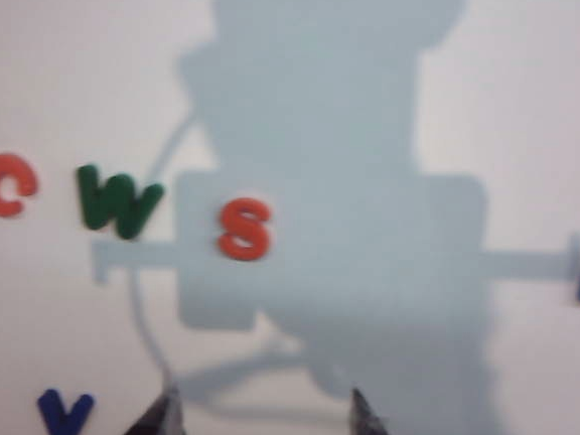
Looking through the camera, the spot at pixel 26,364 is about 20.2 cm away.
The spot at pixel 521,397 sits 18.5 cm from the camera.
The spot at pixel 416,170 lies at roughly 16.9 cm from the camera.
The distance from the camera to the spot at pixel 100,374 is 19.9 cm.
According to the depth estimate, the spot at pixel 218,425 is 20.0 cm from the camera.
